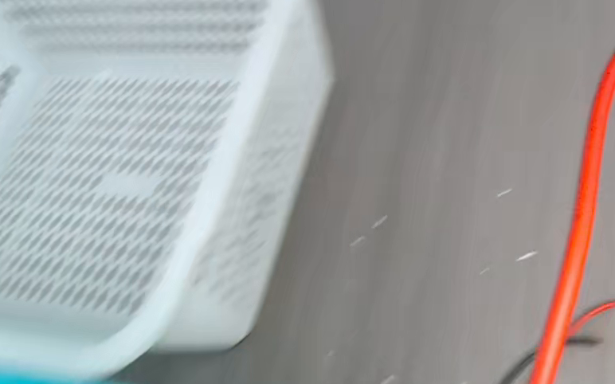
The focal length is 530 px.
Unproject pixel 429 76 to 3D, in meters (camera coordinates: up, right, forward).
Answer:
(0.076, 0.086, 0.380)

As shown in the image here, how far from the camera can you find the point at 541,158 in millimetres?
310

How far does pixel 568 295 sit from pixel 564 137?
249 mm

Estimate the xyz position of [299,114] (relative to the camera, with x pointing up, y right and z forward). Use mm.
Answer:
(46, 0, 378)

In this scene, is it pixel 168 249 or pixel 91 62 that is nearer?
pixel 168 249

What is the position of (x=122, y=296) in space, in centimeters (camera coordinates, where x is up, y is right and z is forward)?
(-6.7, -11.3, 40.2)

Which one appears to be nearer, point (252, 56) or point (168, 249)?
point (252, 56)

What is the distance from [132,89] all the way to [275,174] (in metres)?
0.188

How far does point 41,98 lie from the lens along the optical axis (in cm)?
54.5

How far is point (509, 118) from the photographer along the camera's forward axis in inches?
13.14

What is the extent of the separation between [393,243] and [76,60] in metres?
0.313

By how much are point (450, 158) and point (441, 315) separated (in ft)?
0.329

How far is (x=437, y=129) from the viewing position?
35.7 centimetres

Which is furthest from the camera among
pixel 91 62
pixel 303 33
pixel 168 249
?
pixel 91 62

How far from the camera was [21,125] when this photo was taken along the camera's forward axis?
0.538 metres

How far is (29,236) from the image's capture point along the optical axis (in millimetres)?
471

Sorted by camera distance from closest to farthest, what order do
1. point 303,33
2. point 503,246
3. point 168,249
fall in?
1. point 503,246
2. point 303,33
3. point 168,249

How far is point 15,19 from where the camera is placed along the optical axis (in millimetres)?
515

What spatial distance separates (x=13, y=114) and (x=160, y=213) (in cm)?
18.8

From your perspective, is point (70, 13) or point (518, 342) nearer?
point (518, 342)

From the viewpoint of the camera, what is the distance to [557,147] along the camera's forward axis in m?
0.307

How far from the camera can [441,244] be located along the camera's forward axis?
31.4 cm

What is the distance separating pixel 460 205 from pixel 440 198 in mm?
14
